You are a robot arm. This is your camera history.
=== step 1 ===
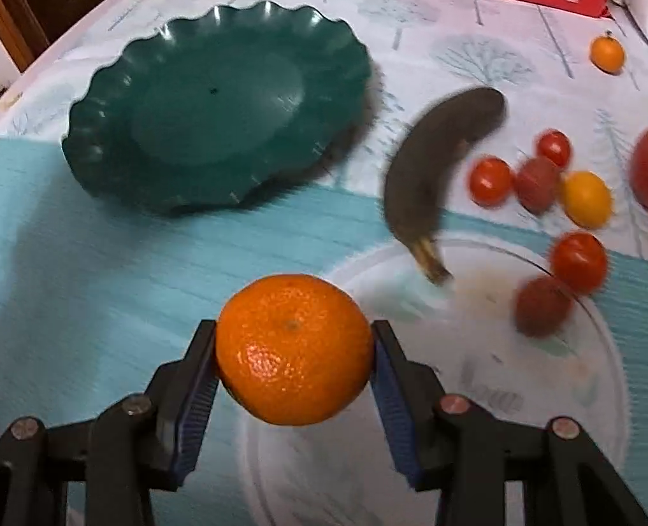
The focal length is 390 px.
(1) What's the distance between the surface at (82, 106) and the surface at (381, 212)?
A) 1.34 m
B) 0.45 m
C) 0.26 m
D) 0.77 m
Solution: C
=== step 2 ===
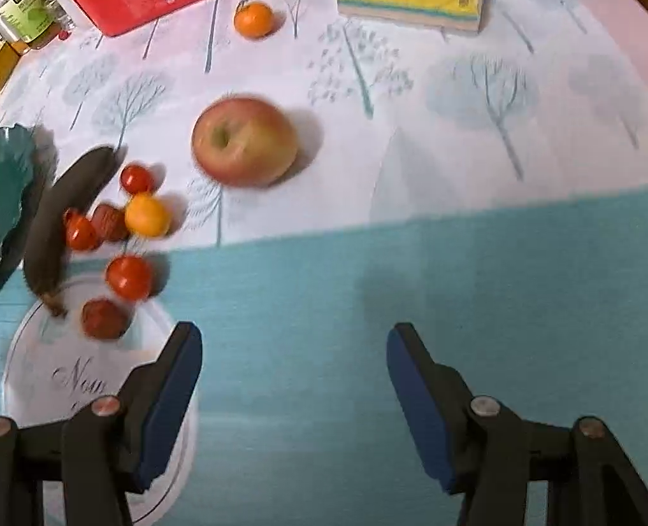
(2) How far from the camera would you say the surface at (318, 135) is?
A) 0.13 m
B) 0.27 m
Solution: B
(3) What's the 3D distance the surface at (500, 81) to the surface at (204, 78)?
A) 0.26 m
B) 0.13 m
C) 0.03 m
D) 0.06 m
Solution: A
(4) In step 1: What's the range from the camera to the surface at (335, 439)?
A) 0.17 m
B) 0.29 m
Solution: A
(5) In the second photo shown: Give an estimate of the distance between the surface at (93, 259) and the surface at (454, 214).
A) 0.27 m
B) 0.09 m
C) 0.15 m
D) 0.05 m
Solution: A
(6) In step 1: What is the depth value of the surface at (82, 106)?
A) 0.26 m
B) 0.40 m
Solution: A
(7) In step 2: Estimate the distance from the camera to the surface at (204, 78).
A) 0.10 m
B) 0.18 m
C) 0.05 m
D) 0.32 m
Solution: D
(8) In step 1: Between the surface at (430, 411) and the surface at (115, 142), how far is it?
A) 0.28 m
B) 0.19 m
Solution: A
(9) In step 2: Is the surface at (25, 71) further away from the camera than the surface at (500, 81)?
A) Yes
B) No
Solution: A
